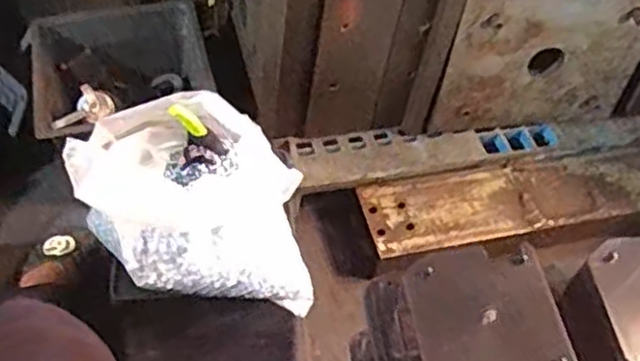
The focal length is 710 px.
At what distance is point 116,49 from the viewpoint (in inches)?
44.95

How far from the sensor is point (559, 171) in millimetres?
1159

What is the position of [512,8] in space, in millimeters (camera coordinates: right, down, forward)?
(269, -241, 999)

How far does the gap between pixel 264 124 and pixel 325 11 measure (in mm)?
230

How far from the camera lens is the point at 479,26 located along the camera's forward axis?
1017mm

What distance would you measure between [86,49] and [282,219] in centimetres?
60.4

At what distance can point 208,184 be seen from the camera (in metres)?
0.70

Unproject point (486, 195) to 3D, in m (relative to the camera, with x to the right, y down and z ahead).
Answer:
(0.260, 0.023, 1.113)

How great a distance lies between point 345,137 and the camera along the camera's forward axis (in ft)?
3.76

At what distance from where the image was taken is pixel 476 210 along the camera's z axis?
1.09m

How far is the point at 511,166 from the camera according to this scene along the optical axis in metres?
1.15

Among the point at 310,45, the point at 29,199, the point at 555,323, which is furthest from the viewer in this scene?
the point at 29,199

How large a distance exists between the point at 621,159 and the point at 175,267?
32.04 inches

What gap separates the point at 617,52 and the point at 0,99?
3.200ft

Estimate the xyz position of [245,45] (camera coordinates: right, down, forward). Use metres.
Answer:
(-0.114, -0.206, 1.085)

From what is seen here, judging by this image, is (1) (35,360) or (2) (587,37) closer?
(1) (35,360)

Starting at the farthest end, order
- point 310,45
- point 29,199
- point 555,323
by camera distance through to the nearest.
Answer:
point 29,199 > point 310,45 > point 555,323

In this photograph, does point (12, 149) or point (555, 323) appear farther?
point (12, 149)

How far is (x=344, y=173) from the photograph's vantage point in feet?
3.62

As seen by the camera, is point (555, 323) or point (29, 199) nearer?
point (555, 323)

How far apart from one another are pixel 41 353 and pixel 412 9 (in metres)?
0.67

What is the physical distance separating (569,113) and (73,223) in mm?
815

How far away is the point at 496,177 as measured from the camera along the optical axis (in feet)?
3.73
